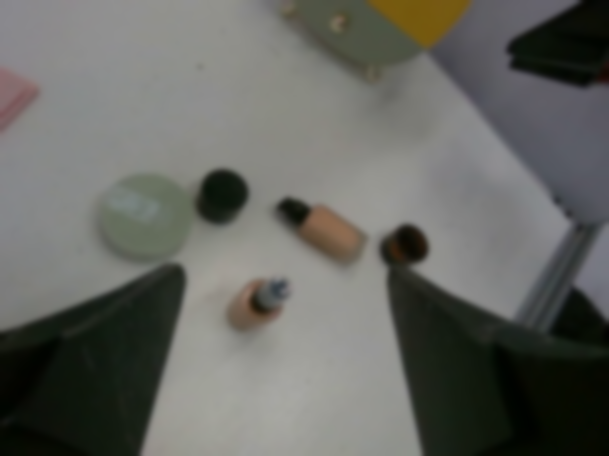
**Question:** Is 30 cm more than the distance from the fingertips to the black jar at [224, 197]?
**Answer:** Yes.

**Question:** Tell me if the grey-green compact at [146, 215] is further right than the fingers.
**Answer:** No.

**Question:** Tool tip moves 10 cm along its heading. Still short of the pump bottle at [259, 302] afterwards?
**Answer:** No.

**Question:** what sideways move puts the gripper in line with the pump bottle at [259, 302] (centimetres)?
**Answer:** Close to 2.5 cm left.

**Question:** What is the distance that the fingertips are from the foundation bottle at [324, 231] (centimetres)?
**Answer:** roughly 23.6 cm

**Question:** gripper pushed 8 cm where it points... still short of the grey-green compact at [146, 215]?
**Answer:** Yes.

